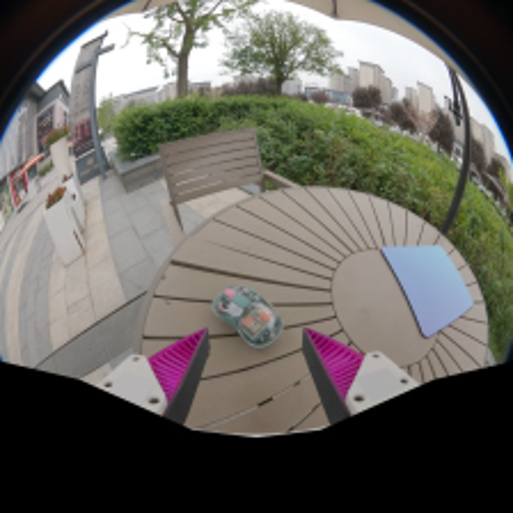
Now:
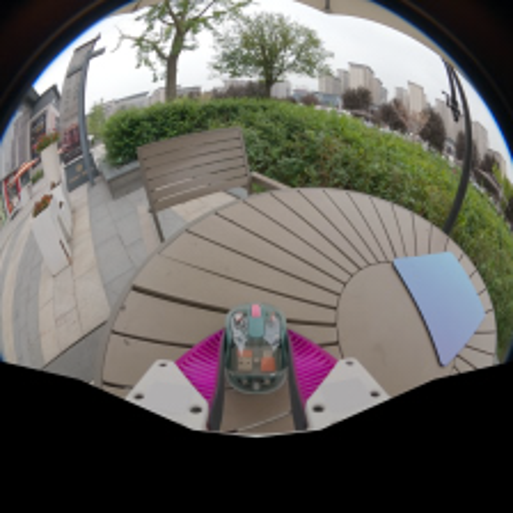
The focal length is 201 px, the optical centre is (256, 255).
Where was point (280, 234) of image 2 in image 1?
[290, 224]
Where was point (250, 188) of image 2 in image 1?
[263, 186]
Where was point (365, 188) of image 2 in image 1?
[371, 188]
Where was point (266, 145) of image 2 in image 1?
[278, 143]
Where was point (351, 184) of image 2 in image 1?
[358, 183]
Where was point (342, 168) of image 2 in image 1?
[349, 167]
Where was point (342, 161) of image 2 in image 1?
[349, 161]
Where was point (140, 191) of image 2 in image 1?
[155, 184]
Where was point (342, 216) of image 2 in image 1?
[342, 211]
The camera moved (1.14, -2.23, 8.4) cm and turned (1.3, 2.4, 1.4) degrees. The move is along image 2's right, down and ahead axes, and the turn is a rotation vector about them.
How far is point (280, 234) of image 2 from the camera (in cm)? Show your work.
Match in image 1: (290, 224)
Lens distortion: small
With the camera's turn undone = (290, 224) rotated by (-1.3, -2.4, -1.4) degrees = (281, 228)
Shift in y = 228 - 234 = -6 px, too small to triangulate
Estimated depth ≈ 33.7 cm
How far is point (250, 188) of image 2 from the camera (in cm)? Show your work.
Match in image 1: (263, 186)
Lens distortion: small
With the camera's turn undone = (263, 186) rotated by (-1.3, -2.4, -1.4) degrees = (253, 191)
Shift in x = 253 - 250 = 3 px, too small to triangulate
Estimated depth ≈ 93.3 cm
